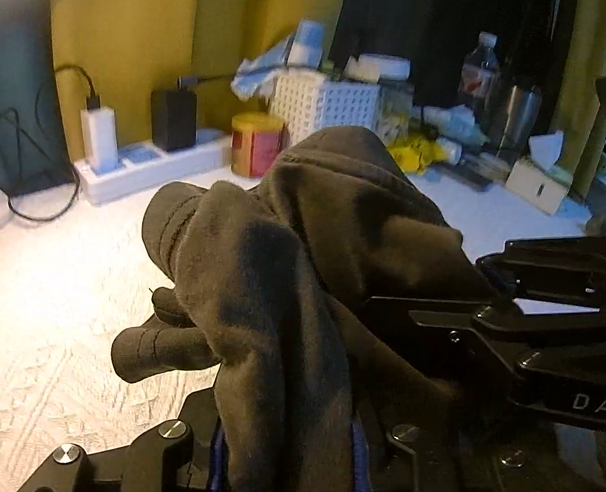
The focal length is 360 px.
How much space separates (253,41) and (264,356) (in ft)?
1.350

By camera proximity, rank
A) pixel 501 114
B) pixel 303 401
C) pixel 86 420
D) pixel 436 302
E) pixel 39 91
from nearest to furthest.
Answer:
pixel 303 401, pixel 436 302, pixel 86 420, pixel 39 91, pixel 501 114

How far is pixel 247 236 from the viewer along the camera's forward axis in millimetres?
86

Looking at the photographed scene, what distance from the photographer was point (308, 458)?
0.071 metres

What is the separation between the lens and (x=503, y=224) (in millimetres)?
380

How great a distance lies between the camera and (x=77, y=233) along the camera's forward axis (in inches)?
10.41

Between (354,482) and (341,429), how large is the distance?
0.046 ft

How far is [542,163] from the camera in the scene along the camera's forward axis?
0.417 metres

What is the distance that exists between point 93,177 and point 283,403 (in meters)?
0.317

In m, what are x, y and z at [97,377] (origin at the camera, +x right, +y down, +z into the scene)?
(-0.117, 0.074, 0.167)

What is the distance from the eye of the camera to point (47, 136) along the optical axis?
0.975ft

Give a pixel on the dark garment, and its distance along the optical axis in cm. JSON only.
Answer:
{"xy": [287, 296], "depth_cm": 8.9}

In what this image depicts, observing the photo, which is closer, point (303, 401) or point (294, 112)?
point (303, 401)

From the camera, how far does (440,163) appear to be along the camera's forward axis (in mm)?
472

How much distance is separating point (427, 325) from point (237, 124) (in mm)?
313

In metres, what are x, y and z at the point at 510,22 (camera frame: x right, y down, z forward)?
(0.540, -0.590, 0.663)

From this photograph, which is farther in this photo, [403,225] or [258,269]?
[403,225]

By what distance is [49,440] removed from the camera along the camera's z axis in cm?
12.8
